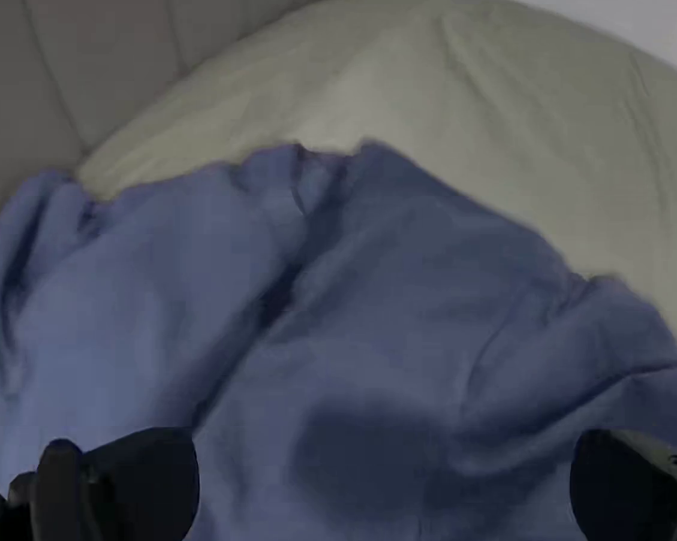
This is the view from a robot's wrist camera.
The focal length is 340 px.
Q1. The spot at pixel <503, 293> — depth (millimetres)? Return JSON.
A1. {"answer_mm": 155}

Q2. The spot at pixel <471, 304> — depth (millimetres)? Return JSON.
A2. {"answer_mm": 154}

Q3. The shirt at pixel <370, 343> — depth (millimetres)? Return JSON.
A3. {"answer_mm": 146}

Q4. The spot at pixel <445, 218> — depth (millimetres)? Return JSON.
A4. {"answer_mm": 182}

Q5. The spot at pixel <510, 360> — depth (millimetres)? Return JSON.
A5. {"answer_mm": 136}

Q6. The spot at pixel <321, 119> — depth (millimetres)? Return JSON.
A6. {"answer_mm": 262}

